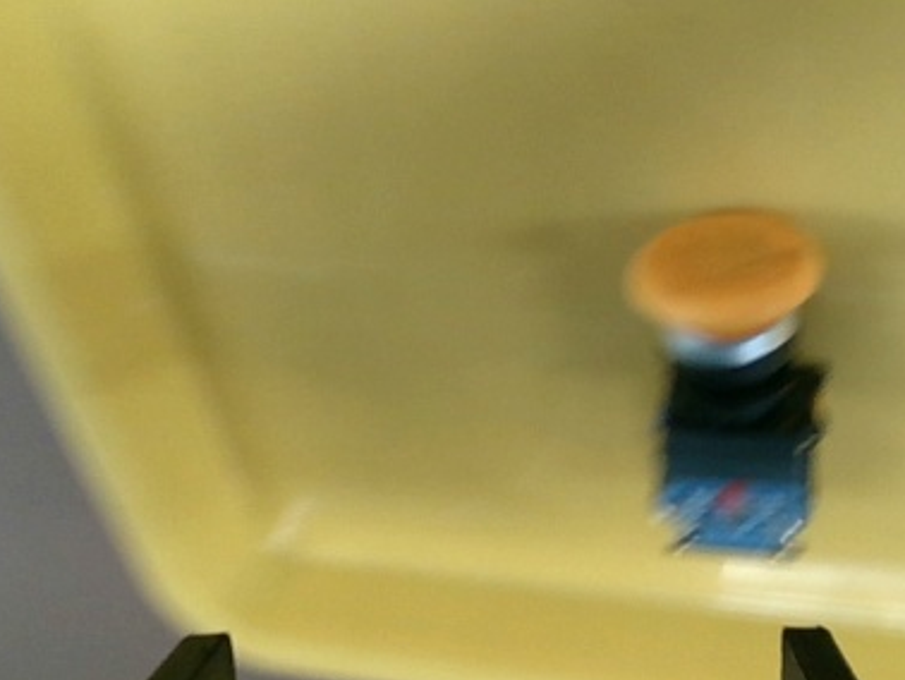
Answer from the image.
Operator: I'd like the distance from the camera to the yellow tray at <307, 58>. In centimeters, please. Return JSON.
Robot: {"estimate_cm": 21.4}
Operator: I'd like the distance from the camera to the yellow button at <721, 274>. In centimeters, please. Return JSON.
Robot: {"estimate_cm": 19.7}
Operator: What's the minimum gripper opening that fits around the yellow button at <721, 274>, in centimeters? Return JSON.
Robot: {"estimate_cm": 4.1}
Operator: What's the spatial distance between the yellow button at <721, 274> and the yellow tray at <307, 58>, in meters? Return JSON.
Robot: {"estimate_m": 0.107}
